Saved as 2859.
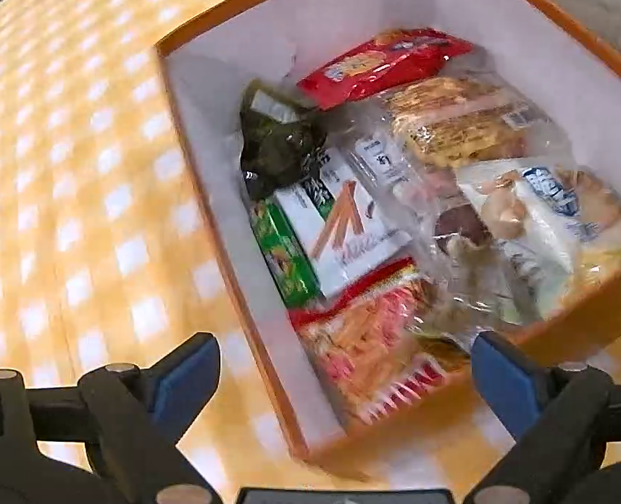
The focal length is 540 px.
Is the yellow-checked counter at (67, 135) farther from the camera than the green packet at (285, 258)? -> Yes
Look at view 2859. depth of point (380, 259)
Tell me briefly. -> 32.6 cm or so.
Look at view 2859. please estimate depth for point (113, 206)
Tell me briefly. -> Around 44.4 cm.
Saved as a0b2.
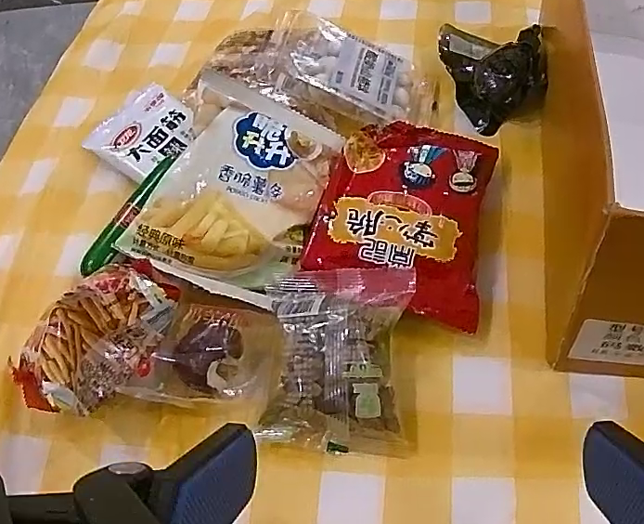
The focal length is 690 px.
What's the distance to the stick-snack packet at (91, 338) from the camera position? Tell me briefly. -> Close to 30.0 cm.
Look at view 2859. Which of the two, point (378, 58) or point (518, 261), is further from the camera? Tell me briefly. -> point (378, 58)
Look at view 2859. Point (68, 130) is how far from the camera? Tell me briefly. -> 52.8 cm from the camera.
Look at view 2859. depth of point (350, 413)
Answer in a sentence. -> It's about 27.0 cm away.
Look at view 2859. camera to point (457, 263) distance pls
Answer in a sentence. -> The camera is 28.3 cm from point (457, 263).
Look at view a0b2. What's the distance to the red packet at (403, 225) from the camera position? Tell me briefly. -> Approximately 34.4 cm.
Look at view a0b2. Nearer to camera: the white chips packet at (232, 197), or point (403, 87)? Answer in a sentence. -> It's the white chips packet at (232, 197).
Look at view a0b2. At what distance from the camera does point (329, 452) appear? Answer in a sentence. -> It's about 29.9 cm away.
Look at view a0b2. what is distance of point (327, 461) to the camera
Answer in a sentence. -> Point (327, 461) sits about 29.7 cm away.
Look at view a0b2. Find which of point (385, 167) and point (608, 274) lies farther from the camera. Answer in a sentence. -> The more distant is point (385, 167).
